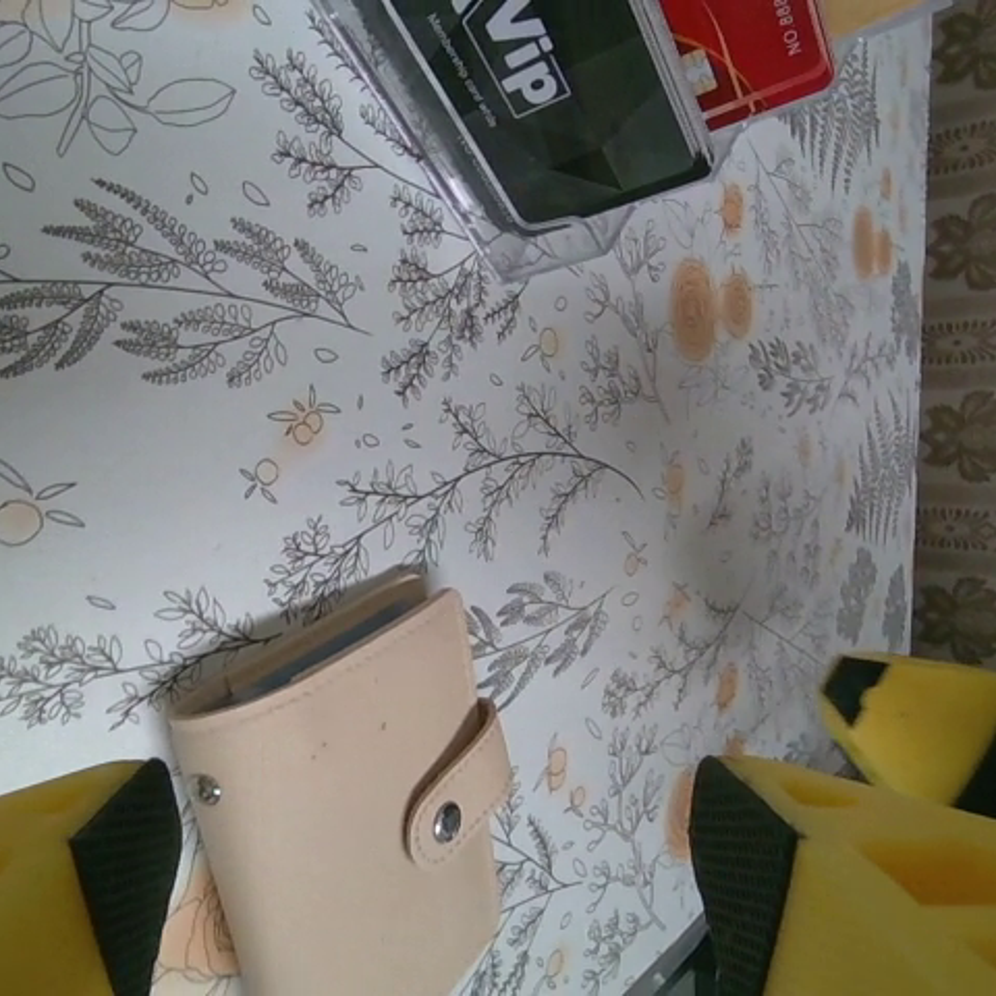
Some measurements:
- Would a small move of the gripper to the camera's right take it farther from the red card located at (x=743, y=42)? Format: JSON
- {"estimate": "no"}
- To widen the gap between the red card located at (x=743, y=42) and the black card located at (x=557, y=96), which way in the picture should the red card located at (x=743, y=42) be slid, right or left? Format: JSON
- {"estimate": "right"}
